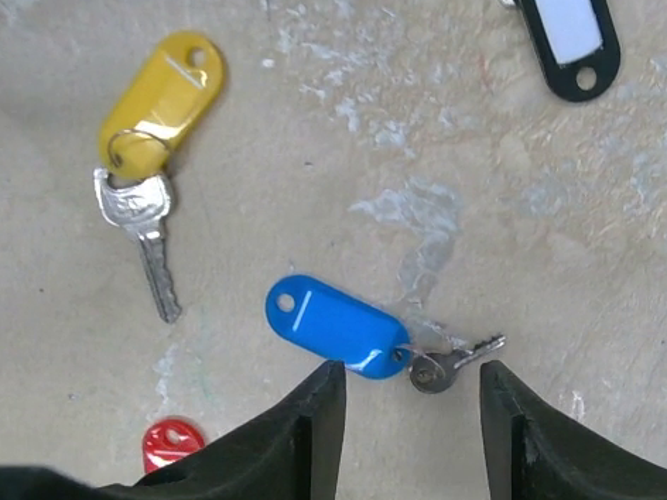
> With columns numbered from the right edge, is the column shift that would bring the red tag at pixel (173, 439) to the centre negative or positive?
Negative
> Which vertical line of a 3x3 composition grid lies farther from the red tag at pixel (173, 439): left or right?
Right
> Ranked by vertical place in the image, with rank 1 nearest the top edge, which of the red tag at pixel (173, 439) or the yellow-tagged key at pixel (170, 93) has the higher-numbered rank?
The red tag
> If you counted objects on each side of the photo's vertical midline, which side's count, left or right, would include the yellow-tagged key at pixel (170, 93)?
Left
